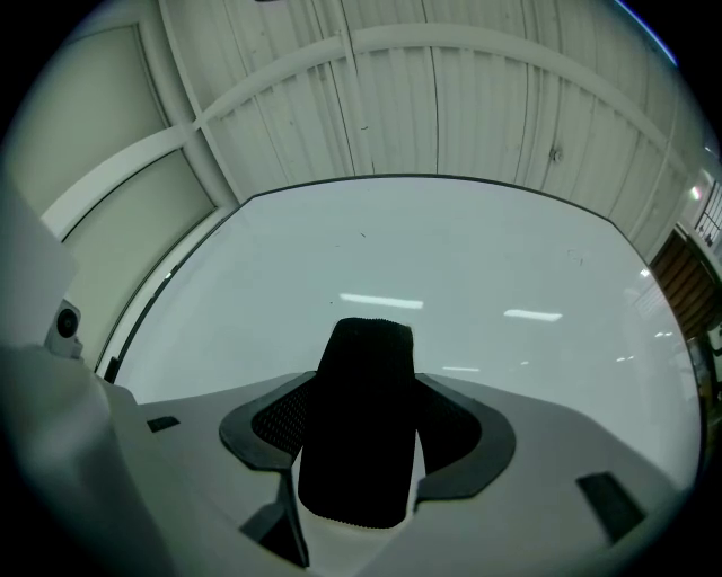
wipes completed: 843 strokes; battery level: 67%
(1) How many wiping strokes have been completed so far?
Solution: So far, 843 strokes have been completed.
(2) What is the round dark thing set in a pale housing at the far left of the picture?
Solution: It looks like a camera lens
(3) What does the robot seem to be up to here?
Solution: It seems to be working at a whiteboard, possibly wiping or marking it, though the exact task isn't clear.
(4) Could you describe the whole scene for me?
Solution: A fisheye view looks past pale gripper parts and a black, ridge-edged piece toward a large, glossy white board with a dark frame. Lights reflect off the board, and behind it is a pale, ribbed wall with beams. Some brown and dark items are partly visible at the right edge.
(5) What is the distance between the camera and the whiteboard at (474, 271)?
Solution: 15.5 centimetres
